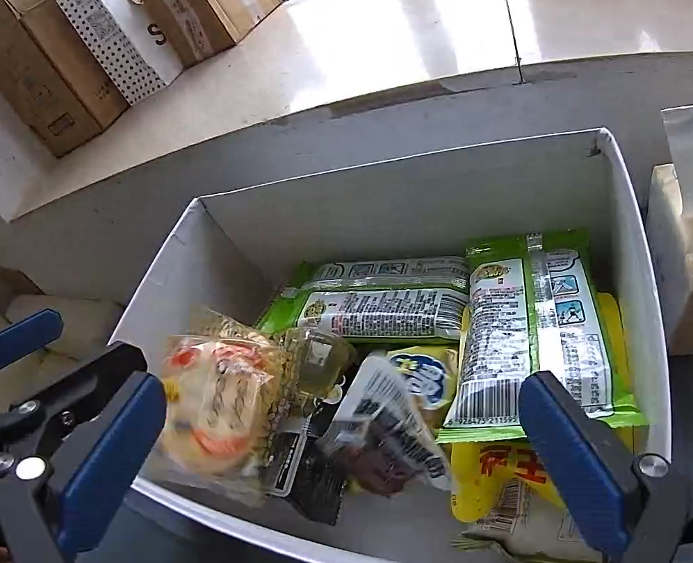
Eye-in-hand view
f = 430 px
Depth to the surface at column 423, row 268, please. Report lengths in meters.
I'd estimate 0.271 meters.
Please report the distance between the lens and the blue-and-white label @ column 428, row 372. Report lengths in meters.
Approximately 0.217 meters.
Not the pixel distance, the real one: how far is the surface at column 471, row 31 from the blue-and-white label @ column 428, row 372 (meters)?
It's about 0.262 meters.
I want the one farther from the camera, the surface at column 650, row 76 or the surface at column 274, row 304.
The surface at column 274, row 304 is more distant.
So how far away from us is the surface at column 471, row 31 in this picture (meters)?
Maybe 0.289 meters.
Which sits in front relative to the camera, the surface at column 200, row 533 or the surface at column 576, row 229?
Closer: the surface at column 576, row 229
